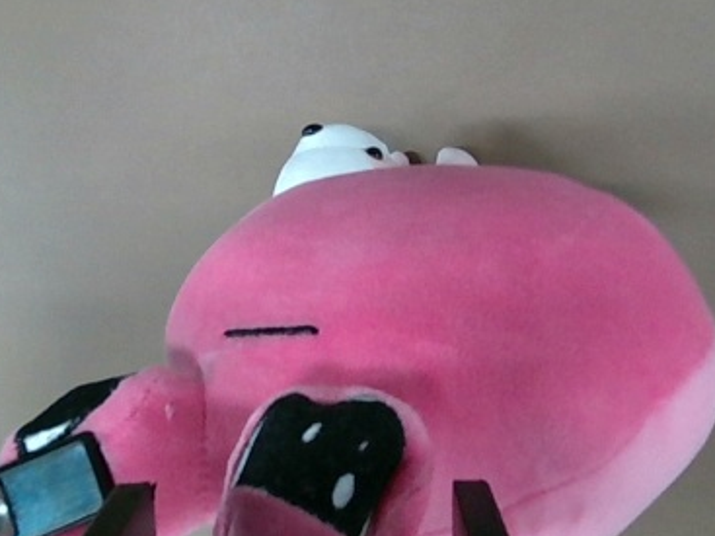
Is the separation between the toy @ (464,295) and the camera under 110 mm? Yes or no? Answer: no
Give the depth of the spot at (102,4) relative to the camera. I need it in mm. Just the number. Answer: 721
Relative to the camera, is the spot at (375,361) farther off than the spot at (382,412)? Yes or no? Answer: yes
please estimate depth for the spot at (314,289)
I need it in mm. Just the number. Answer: 221
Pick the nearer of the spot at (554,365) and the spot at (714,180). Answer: spot at (554,365)
